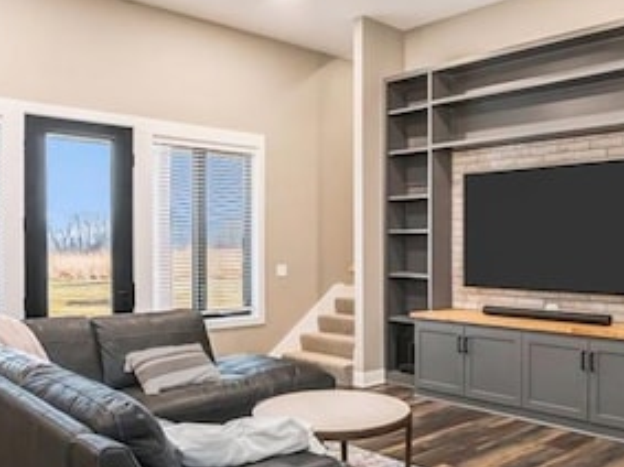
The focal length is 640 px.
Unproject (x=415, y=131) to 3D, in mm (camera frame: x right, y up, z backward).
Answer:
(1061, 1013, -6367)

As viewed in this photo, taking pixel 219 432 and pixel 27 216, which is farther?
pixel 27 216

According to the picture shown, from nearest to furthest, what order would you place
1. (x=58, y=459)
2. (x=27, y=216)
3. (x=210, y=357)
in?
(x=58, y=459), (x=210, y=357), (x=27, y=216)

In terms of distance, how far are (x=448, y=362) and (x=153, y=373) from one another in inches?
94.6

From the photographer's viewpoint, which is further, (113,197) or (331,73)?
(331,73)

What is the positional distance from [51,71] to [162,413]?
3200mm

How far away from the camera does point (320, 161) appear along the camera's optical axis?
7304 mm

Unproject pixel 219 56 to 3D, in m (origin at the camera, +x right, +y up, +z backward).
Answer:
(-0.85, 1.72, -6.55)

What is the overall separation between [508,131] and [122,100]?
11.1 ft

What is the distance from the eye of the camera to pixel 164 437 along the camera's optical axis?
1.94 metres

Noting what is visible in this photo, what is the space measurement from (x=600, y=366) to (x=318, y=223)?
3.73 meters

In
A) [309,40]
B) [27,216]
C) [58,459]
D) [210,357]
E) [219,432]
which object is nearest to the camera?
[58,459]

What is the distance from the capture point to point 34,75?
551 centimetres

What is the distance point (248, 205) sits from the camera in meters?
6.77

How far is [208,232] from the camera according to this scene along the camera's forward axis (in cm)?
650

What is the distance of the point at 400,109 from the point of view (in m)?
6.29

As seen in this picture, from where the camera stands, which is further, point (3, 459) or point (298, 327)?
point (298, 327)

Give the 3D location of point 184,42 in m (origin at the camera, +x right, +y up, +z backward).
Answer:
(-1.14, 1.77, -6.32)

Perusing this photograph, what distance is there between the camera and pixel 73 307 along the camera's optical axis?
5.65m

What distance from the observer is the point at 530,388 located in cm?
461

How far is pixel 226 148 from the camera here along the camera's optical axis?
21.5ft

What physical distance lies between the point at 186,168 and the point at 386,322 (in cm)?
242

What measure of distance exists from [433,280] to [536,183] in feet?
4.31
